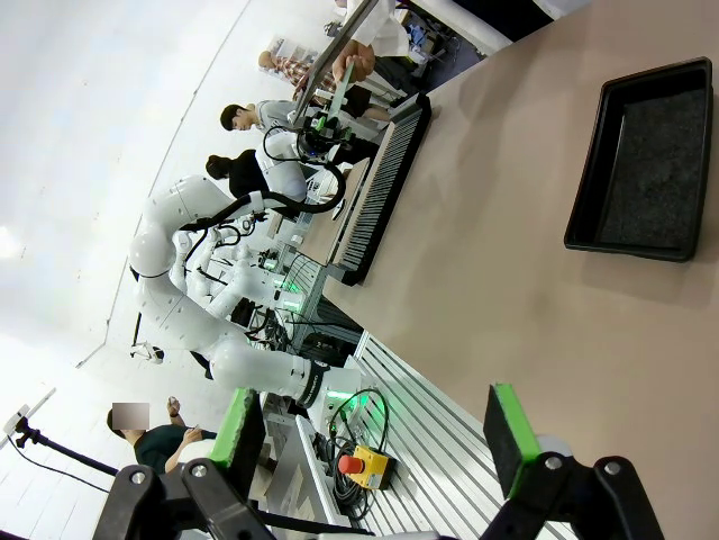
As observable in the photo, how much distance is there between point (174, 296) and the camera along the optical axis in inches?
34.27

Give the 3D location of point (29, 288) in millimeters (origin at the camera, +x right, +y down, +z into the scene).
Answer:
(-4440, 126, 4122)

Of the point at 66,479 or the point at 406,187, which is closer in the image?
the point at 406,187

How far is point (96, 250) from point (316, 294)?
12.988 feet

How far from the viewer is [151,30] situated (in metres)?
3.96

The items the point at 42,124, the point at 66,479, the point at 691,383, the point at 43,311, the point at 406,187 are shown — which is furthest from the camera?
the point at 43,311

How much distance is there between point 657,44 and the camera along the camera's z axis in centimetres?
30.2

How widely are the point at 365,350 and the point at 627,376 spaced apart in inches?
35.63

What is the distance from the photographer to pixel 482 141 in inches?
24.45

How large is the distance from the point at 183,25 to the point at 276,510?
5.31 metres

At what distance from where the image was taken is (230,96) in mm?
4568

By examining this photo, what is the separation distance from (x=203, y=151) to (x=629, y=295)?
5.16m

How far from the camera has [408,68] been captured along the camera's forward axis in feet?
12.44

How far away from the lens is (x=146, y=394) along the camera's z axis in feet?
13.35

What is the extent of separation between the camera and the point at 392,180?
899 mm

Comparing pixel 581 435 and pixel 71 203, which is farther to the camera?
pixel 71 203

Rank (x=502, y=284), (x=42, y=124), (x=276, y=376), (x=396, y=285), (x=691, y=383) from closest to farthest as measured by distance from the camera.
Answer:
(x=691, y=383)
(x=502, y=284)
(x=396, y=285)
(x=276, y=376)
(x=42, y=124)

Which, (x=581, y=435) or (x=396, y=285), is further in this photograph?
(x=396, y=285)

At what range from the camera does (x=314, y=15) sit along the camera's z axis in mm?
4536

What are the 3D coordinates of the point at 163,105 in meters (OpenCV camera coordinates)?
(-2.460, -2.160, 4.298)

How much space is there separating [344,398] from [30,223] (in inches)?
208.57

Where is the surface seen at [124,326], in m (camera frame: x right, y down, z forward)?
(-3.167, 0.636, 4.746)

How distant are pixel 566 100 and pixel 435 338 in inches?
14.55
